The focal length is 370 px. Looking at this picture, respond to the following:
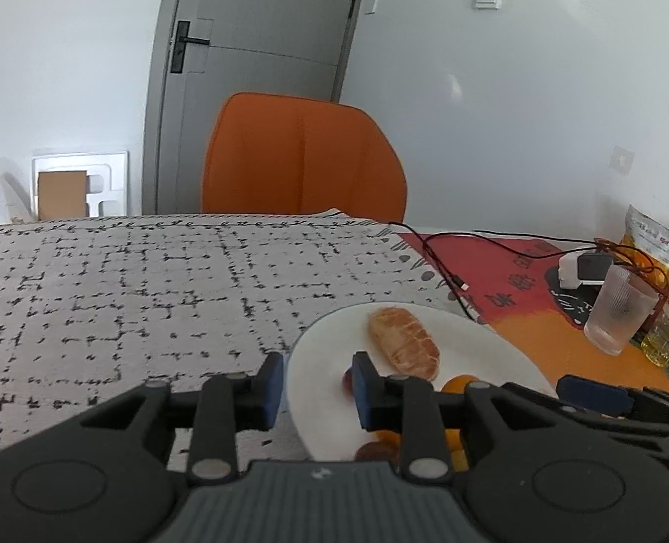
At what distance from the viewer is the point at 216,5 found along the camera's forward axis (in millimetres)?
1195

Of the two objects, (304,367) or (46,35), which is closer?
(304,367)

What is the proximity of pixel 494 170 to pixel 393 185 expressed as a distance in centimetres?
33.4

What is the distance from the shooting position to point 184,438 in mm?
190

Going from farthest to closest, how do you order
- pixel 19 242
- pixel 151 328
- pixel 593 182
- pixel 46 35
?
pixel 46 35 → pixel 593 182 → pixel 19 242 → pixel 151 328

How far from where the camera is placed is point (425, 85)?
3.709 ft

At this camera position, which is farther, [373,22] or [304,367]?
[373,22]

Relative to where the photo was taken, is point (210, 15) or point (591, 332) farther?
point (210, 15)

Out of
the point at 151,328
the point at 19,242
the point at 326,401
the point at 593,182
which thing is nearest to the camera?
the point at 326,401

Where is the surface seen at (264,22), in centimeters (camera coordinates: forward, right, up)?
(132.2, -29.4, 108.5)

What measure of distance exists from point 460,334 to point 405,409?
235 mm

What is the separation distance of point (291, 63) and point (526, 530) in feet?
5.76

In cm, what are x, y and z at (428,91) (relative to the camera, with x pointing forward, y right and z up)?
(112.1, 32.2, 60.7)

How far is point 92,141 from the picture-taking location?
4.169ft

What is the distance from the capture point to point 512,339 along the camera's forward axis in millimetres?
378

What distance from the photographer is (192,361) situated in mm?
249

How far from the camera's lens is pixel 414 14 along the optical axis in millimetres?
1118

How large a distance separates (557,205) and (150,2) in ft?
5.29

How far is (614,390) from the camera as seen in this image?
0.16m

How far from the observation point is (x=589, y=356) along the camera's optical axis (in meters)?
0.38

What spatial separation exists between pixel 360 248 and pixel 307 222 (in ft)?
0.32

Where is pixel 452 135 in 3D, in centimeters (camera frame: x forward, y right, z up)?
(105.8, 36.9, 42.1)

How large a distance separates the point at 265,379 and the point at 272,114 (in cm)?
70.9
